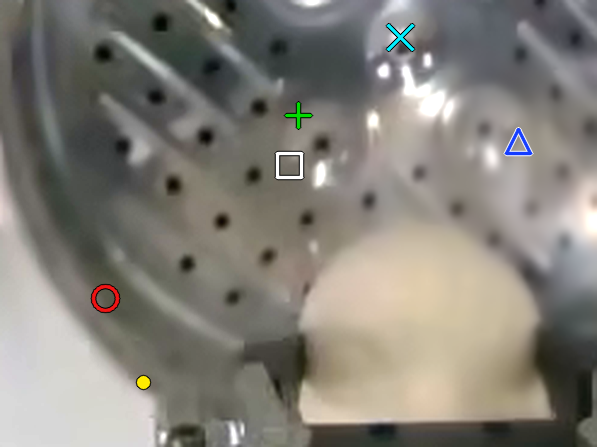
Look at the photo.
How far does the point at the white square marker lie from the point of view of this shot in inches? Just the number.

13.0

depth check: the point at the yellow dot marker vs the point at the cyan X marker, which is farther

point at the cyan X marker

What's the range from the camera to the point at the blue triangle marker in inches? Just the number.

13.2

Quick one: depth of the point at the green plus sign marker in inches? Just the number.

12.8

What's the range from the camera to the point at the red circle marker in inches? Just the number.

11.1

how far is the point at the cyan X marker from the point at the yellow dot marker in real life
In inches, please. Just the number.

6.5

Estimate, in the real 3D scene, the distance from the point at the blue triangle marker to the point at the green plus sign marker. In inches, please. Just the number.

3.8

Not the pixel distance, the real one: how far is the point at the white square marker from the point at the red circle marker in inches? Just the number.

3.7

